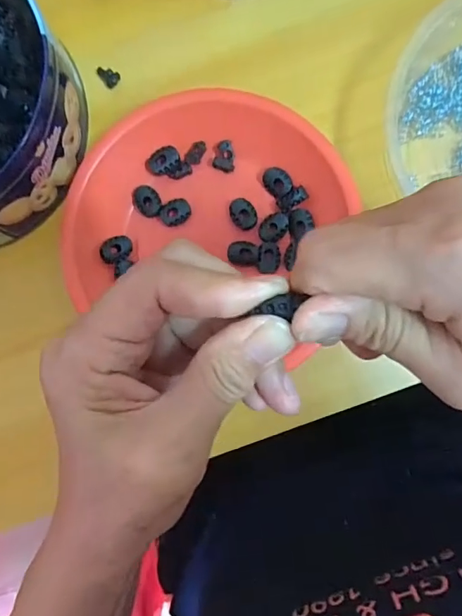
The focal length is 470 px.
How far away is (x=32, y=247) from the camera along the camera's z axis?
1.343ft

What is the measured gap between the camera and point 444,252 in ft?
0.434

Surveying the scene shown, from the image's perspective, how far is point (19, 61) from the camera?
0.301 meters

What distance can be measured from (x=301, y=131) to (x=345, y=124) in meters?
0.042

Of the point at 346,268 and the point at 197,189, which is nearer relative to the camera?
the point at 346,268

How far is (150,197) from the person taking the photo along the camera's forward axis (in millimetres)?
329

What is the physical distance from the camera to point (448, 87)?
1.056 ft

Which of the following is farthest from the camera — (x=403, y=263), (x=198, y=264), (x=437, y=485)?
(x=437, y=485)

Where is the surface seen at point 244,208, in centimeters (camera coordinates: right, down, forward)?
(1.0, -6.9, 32.6)

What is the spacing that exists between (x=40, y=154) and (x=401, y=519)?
35.0 centimetres

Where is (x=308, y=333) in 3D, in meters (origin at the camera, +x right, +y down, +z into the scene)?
(0.026, 0.008, 0.154)

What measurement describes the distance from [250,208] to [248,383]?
0.617 ft

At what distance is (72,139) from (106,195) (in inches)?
1.71

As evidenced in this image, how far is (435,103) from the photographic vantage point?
1.058 feet

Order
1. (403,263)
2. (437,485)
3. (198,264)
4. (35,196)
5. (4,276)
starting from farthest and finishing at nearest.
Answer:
(4,276) → (437,485) → (35,196) → (198,264) → (403,263)

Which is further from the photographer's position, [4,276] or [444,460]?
[4,276]

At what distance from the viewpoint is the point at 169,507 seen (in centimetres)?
16.7

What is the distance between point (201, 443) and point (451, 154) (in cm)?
28.1

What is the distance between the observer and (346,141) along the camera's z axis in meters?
0.336

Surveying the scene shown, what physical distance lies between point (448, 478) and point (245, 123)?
11.50 inches

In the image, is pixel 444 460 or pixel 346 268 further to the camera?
pixel 444 460

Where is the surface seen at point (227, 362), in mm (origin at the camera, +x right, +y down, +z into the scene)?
(-1, 19, 162)

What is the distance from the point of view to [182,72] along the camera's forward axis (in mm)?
353
